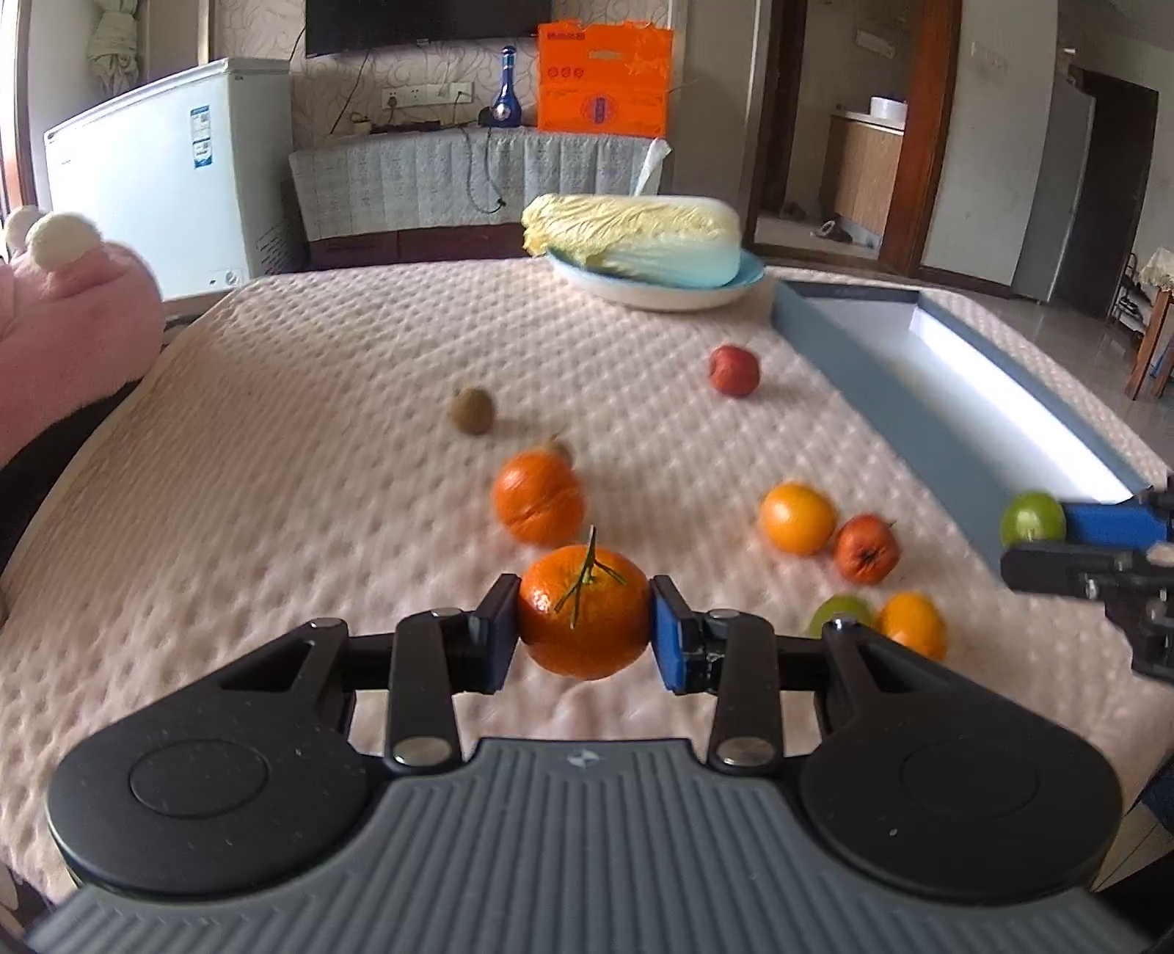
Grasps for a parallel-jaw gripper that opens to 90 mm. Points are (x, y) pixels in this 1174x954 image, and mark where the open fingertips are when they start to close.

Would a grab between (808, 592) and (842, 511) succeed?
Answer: Yes

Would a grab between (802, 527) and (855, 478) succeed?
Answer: No

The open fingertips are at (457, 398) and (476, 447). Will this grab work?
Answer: Yes

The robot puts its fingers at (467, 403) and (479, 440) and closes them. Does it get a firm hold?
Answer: Yes

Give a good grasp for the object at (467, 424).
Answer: [[411, 426], [533, 412]]

